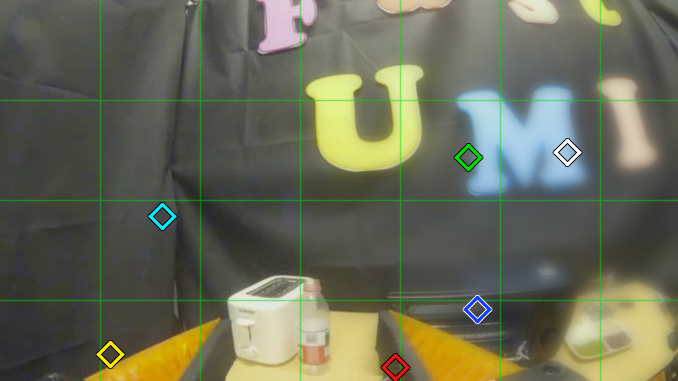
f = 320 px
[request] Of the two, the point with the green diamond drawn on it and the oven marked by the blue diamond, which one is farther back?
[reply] point with the green diamond drawn on it
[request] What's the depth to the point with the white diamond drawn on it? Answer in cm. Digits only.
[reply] 73.9
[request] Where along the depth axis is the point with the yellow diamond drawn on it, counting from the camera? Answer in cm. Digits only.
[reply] 65.5
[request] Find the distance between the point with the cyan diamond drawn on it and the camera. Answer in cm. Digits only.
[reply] 94.1
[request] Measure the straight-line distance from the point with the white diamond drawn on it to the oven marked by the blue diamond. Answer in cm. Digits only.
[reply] 54.7
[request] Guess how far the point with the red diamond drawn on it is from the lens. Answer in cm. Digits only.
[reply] 11.0
